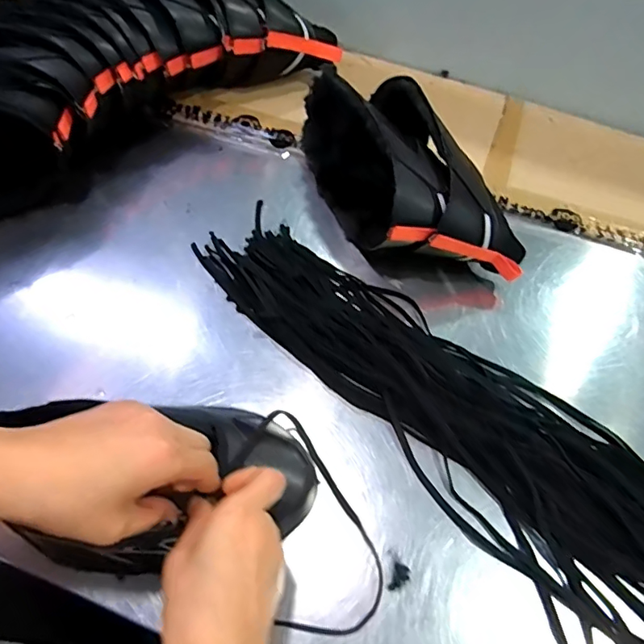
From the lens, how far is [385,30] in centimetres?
72.1

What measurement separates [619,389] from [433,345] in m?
0.18

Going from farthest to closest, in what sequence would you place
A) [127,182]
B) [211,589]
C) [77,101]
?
[127,182] → [77,101] → [211,589]

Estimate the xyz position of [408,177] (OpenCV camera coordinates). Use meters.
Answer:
(0.076, -0.127, 0.438)

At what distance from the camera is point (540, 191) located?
57.4 cm

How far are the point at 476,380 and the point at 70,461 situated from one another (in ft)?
1.04

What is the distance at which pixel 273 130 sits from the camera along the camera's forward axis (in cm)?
59.2

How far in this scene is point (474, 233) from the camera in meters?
0.46

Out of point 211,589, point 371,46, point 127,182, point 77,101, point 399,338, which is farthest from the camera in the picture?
point 371,46

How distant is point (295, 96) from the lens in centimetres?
63.2

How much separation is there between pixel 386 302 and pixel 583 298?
7.96 inches

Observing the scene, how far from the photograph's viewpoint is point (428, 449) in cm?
41.5

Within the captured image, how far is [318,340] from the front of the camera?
0.45 m

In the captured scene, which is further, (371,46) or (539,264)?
(371,46)

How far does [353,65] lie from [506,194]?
11.01 inches

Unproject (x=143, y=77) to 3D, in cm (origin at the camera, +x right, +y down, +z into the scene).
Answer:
(-19.3, -26.4, 54.0)

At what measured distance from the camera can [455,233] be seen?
1.505 ft

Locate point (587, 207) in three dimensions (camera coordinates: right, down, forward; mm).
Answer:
(300, -129, 565)

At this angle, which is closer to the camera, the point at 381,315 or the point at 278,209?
the point at 381,315

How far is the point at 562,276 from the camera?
52.0 cm

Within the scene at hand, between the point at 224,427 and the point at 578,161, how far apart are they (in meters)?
0.53

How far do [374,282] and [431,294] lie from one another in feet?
0.19

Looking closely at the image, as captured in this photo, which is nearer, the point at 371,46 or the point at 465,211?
the point at 465,211
